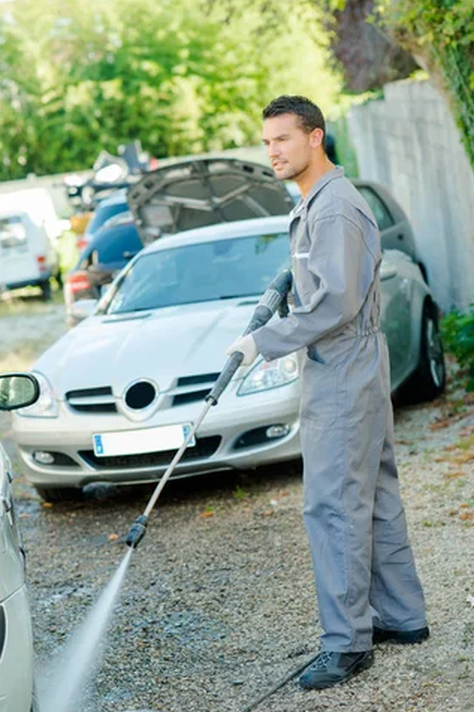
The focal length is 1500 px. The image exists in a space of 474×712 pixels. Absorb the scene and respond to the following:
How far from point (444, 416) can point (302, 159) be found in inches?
187

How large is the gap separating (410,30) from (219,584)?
5.88 m

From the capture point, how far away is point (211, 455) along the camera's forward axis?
26.6ft

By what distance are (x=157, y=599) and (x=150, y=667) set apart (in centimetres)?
96

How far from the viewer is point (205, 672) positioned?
5.52 metres

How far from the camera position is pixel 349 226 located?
16.2 feet

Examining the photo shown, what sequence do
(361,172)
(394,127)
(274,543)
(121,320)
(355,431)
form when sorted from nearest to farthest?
(355,431) → (274,543) → (121,320) → (394,127) → (361,172)

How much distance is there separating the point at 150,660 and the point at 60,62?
48.7 meters

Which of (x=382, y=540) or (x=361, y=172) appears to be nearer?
(x=382, y=540)

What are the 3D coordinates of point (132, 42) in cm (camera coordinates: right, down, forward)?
(-356, -1067, 5114)

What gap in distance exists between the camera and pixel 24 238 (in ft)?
89.1

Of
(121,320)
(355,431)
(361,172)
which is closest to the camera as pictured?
(355,431)

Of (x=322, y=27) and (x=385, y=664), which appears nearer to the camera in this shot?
(x=385, y=664)

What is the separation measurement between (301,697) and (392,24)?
7.38 metres

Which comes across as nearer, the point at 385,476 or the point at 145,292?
the point at 385,476

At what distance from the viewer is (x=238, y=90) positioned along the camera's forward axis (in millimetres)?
50315

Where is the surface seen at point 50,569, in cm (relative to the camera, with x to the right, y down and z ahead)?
(-94, 107, 750)

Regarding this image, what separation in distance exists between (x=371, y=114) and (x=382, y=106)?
181 centimetres

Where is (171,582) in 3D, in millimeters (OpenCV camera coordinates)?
(-302, 1039, 6844)

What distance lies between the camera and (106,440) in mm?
8105

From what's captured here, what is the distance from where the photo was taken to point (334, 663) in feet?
16.7

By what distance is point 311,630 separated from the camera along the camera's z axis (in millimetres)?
5783

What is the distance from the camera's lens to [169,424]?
7973mm
